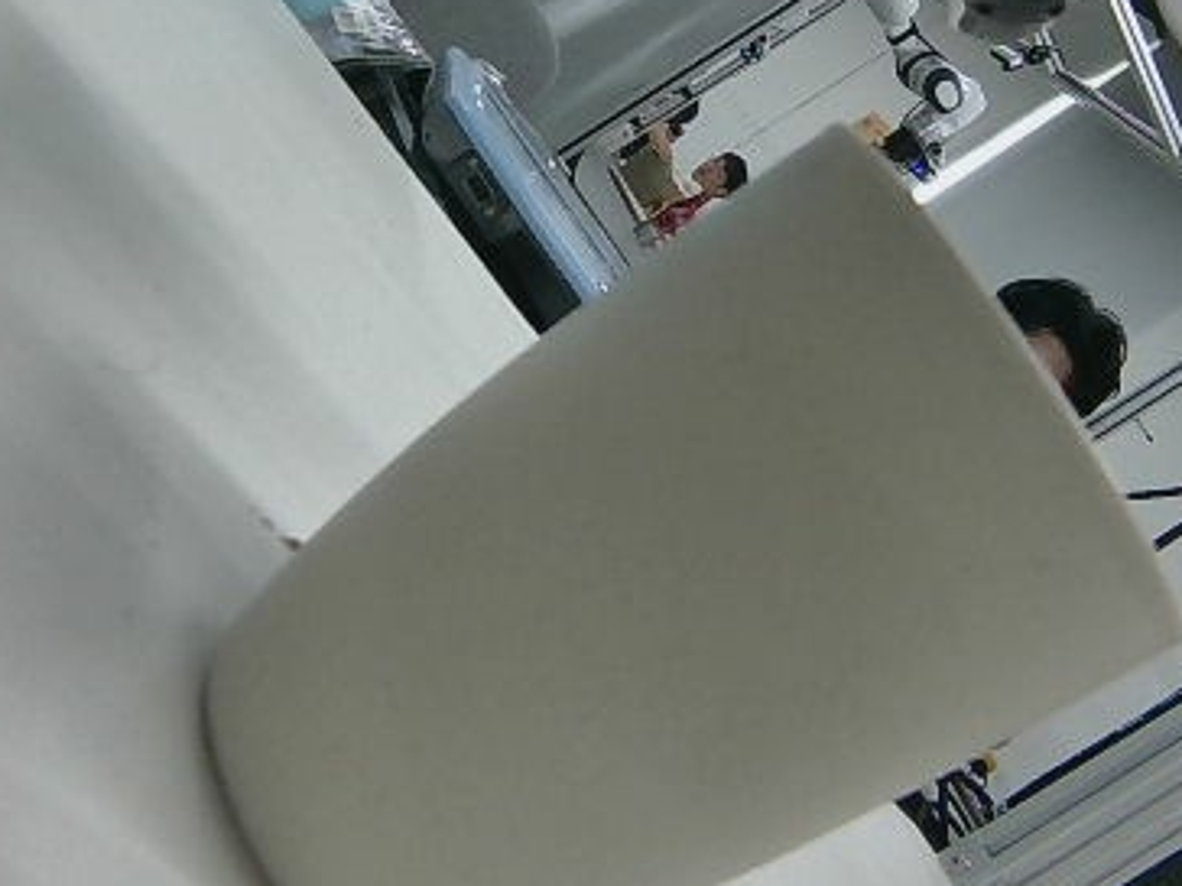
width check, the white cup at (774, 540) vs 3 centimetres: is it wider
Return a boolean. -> True
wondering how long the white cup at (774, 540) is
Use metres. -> Approx. 0.107 metres.
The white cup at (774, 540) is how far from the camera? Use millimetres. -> Approx. 160 millimetres.
